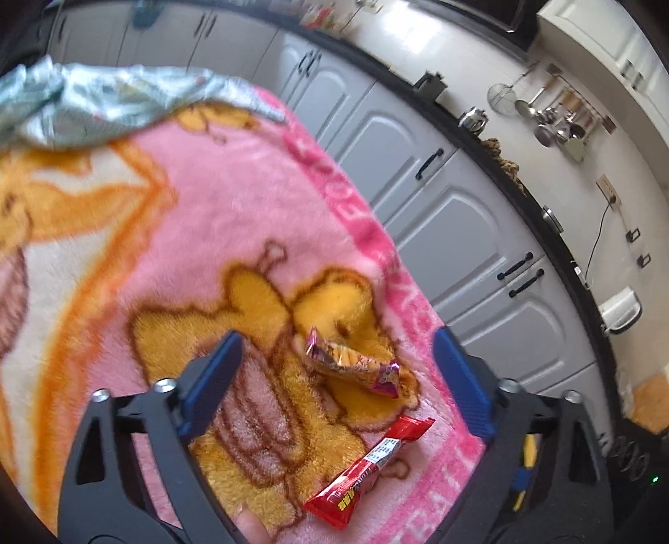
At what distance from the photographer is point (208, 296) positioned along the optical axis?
0.156 meters

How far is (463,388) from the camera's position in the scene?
79 mm

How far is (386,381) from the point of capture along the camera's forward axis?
0.177 metres

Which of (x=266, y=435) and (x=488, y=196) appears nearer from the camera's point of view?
(x=266, y=435)

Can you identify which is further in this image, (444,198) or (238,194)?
(444,198)

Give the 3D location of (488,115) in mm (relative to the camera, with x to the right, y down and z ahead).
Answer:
(751, -732, 927)

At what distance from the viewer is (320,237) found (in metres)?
0.254

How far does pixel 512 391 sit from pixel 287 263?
0.603ft

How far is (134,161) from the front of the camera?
17.3 centimetres

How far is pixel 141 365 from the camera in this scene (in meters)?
0.106

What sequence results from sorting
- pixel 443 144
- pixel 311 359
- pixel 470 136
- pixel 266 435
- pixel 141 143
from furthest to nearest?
pixel 443 144 → pixel 470 136 → pixel 141 143 → pixel 311 359 → pixel 266 435

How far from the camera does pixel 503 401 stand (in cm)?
6.1

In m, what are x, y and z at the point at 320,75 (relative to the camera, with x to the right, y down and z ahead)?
(-0.060, -0.819, 0.883)

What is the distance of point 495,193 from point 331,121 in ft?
2.197

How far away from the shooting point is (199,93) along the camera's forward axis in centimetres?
28.4

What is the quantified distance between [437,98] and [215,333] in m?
1.443

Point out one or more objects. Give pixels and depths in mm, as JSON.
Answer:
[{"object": "crumpled yellow-purple foil wrapper", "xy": [351, 364], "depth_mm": 166}, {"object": "pink plush blanket", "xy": [259, 201], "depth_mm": 237}, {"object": "long red snack wrapper", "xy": [368, 469], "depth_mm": 122}]

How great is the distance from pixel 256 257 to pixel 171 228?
2.87 inches
